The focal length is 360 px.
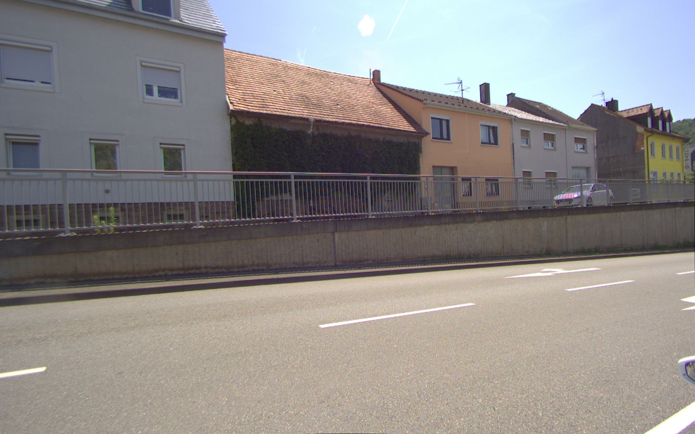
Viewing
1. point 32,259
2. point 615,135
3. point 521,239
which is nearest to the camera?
point 32,259

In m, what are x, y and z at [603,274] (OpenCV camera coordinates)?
(7.05, 1.46, 9.94)

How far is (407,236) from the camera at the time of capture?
11.7 m

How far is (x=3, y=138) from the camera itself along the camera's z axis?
37.7ft

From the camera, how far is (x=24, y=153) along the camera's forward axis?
11.9 meters

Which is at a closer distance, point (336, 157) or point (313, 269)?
point (313, 269)

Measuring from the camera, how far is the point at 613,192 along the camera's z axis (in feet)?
62.4

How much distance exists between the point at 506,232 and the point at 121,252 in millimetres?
12982

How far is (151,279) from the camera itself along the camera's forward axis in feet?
24.7

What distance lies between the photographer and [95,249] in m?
7.49

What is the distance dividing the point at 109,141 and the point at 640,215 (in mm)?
26443

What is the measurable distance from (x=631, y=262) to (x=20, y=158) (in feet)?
70.5

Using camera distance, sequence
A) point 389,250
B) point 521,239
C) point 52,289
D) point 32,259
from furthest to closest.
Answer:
point 521,239
point 389,250
point 32,259
point 52,289

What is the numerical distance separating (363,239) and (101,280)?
658cm

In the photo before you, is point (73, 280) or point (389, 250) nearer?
point (73, 280)

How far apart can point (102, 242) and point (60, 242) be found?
2.27 ft

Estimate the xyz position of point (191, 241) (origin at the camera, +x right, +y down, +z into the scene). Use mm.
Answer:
(-3756, 507, 8441)

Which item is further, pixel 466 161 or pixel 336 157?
pixel 466 161

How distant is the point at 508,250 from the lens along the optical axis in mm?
14293

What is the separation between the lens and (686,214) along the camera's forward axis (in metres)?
23.6

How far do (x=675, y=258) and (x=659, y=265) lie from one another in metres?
3.59

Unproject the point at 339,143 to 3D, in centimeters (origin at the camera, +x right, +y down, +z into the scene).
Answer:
(-54, -365, 1786)

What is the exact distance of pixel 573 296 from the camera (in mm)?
7089
